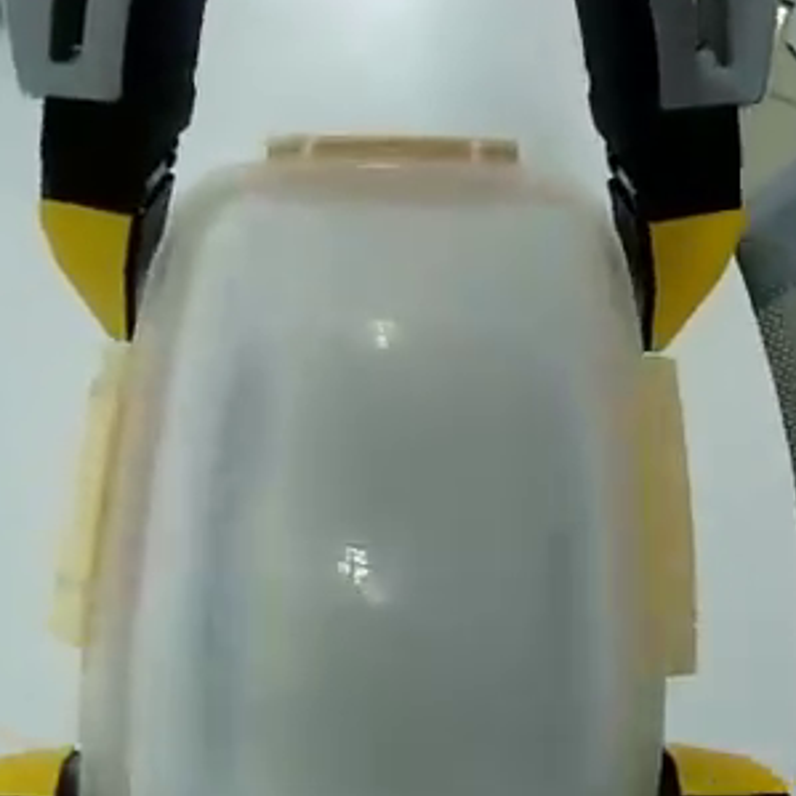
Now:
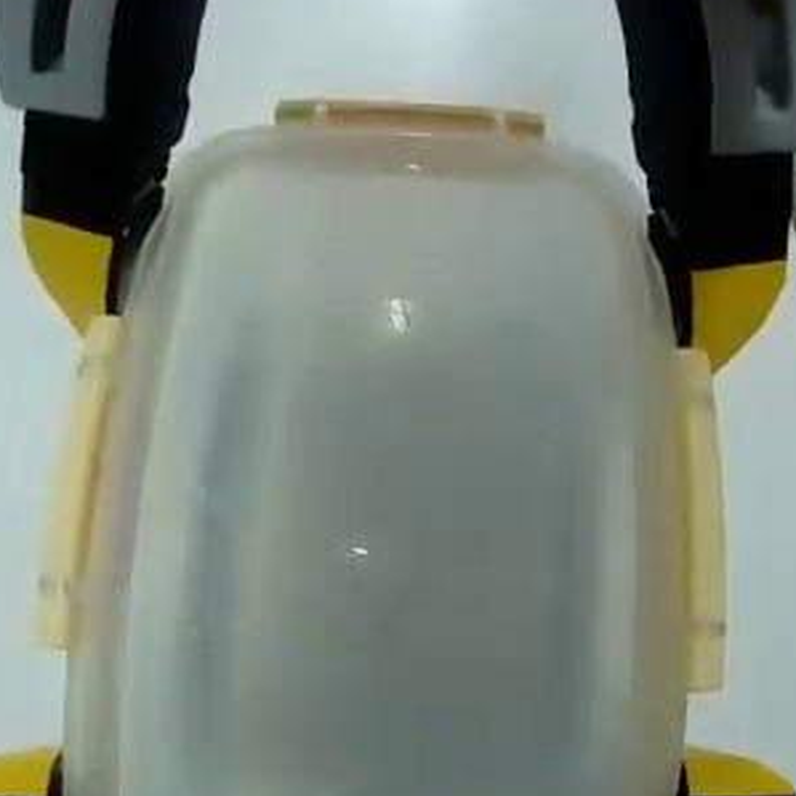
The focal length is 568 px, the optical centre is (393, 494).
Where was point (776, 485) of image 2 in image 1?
out of view
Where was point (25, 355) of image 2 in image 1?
out of view
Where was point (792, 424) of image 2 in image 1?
[742, 733]
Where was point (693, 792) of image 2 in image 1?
on the gripper
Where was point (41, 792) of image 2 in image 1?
on the gripper
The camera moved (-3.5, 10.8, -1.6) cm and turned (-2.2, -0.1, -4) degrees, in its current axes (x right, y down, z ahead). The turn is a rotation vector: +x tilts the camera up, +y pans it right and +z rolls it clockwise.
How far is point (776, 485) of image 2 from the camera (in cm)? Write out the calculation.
In image 1: out of view, so can't triangulate
Depth ≈ 16.5 cm
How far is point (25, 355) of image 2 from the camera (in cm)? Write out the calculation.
In image 1: out of view, so can't triangulate
Depth ≈ 17.5 cm
